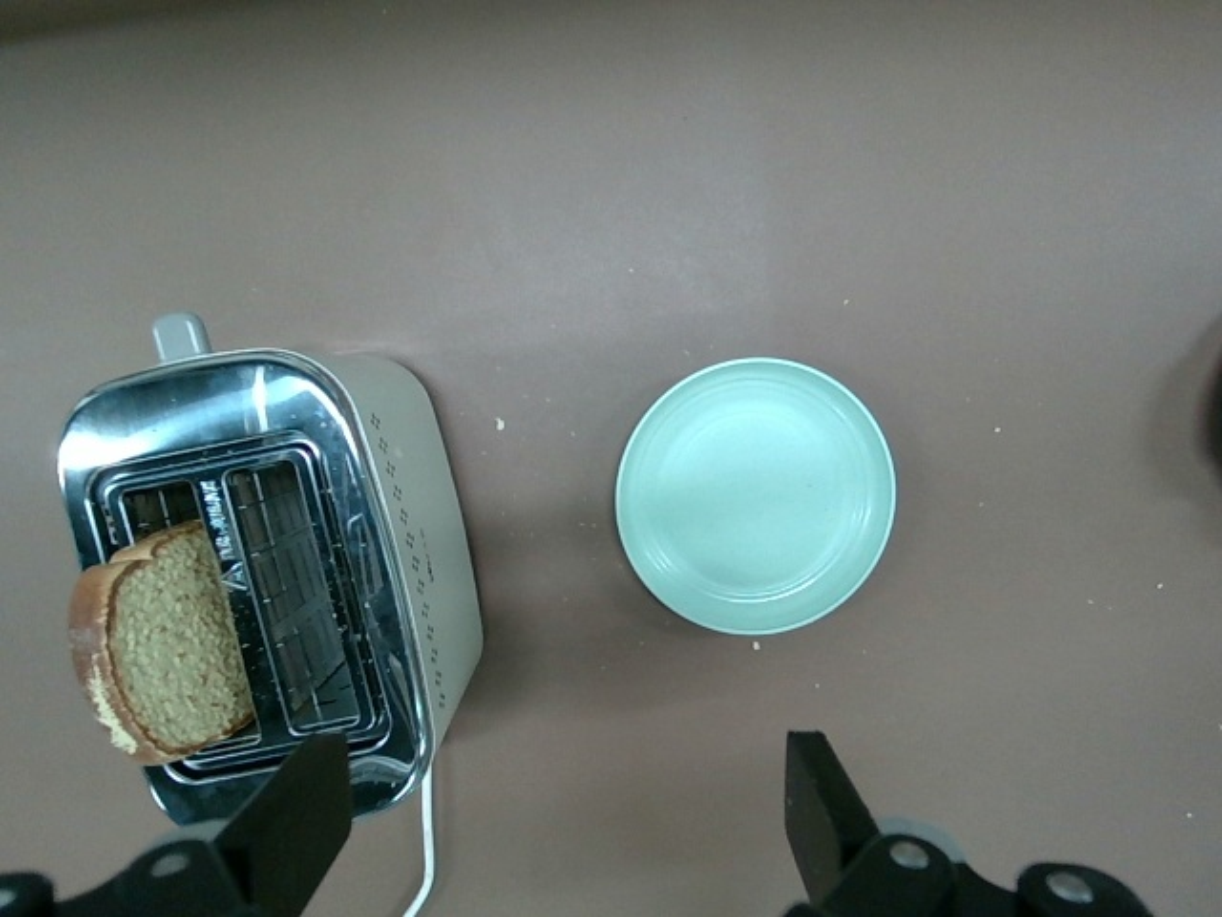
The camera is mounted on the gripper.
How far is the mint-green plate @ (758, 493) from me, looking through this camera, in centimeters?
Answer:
54.2 cm
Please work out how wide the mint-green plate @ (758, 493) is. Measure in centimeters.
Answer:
20.0 cm
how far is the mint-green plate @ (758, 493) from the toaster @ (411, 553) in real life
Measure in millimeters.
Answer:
260 mm
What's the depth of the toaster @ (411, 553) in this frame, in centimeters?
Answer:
39.7 cm
